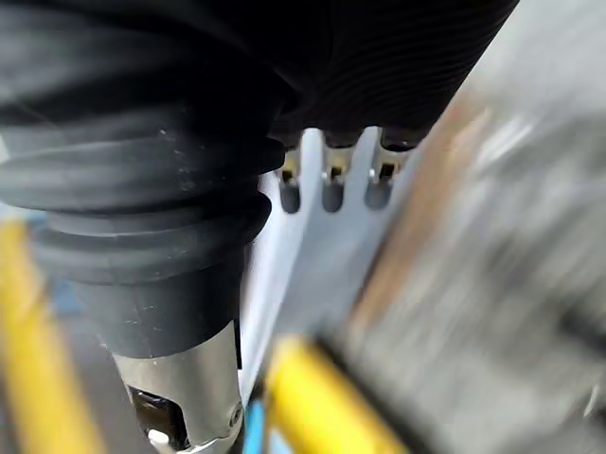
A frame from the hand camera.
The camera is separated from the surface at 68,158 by 0.047 metres.
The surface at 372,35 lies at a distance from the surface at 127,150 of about 0.054 metres.
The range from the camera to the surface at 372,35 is 0.060 metres.
